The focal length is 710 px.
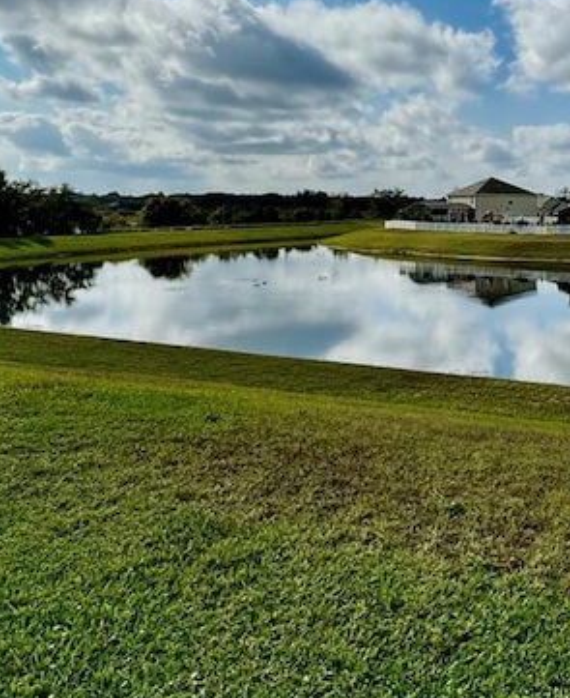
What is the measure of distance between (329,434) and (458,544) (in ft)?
8.39

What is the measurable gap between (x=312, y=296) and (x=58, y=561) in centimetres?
2439

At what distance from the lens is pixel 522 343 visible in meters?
18.6

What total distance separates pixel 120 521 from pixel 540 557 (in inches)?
106

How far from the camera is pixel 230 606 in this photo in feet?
12.6

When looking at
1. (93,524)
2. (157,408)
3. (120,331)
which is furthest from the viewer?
(120,331)

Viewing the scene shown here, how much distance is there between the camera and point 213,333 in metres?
20.4

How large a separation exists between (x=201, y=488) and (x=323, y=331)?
15.3m

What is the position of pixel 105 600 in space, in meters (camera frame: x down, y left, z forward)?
(1.29, 0.93, 3.96)

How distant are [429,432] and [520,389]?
19.9 ft

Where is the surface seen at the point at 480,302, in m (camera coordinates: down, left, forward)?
(-1.86, -7.57, 26.88)

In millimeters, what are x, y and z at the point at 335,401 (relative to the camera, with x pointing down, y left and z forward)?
(746, -785, 10877)

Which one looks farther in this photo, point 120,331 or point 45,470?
point 120,331

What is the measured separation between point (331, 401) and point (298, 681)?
299 inches

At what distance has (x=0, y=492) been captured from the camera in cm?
553

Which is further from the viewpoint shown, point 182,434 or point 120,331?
point 120,331

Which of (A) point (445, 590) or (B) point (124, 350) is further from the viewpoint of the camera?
(B) point (124, 350)

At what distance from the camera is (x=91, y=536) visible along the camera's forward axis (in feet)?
15.5

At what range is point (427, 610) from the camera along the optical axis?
3757mm

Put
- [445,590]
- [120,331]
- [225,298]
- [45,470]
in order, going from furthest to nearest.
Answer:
1. [225,298]
2. [120,331]
3. [45,470]
4. [445,590]

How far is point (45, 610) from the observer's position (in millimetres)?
3894

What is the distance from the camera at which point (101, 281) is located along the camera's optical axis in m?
35.7

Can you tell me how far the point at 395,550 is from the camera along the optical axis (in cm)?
443
